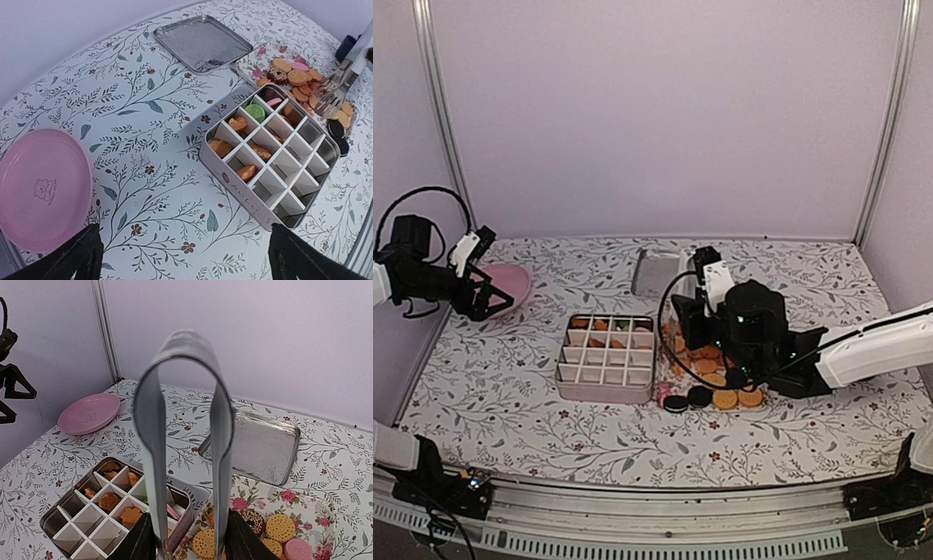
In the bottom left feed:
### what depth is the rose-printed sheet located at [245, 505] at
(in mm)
291 millimeters.

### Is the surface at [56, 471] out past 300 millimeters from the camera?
Yes.

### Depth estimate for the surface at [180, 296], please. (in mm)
492 millimeters.

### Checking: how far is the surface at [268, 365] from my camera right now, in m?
0.485 meters.

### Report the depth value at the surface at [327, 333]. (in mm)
360 millimeters.

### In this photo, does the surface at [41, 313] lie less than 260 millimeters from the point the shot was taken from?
No.

